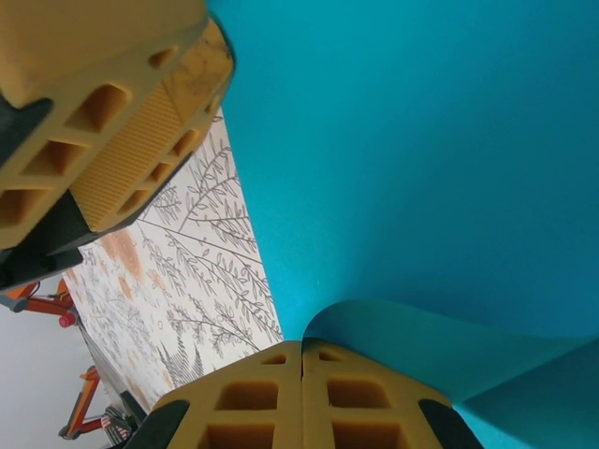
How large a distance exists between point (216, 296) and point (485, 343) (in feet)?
0.380

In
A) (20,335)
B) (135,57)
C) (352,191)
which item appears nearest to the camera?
(135,57)

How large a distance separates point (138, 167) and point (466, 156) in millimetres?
80

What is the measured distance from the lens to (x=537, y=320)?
6.4cm

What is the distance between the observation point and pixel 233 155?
0.362ft

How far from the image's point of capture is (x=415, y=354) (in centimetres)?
7.8

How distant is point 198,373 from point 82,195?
160 mm

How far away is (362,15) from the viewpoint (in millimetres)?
67

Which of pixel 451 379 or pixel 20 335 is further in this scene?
pixel 20 335

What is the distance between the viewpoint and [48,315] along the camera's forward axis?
0.609 m

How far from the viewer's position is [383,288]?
88mm

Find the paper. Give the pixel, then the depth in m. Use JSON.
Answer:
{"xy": [421, 168], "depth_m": 0.071}

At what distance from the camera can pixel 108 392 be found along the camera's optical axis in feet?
2.265

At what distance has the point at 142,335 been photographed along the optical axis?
29.7 cm

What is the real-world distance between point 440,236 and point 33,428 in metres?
0.809

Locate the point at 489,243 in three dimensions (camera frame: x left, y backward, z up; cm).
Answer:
(-3.4, -6.7, -0.4)

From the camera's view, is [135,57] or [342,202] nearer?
[135,57]

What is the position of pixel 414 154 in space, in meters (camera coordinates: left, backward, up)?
(-0.022, -0.071, 0.013)
